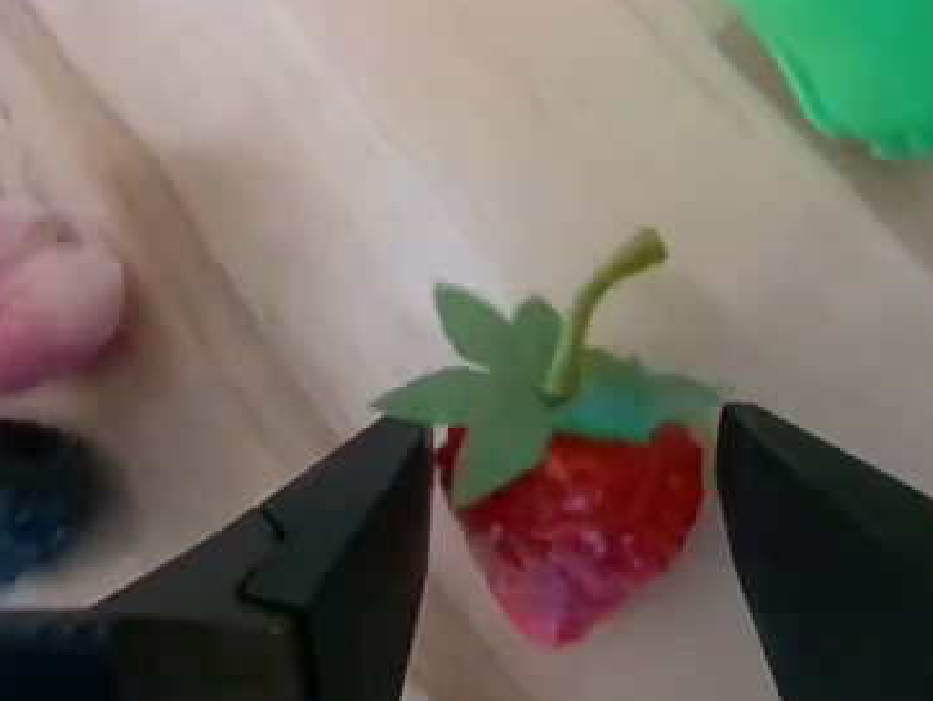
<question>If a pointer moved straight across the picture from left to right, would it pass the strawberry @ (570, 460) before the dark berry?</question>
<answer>no</answer>
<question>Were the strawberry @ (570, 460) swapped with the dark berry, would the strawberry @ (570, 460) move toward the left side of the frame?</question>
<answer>yes</answer>
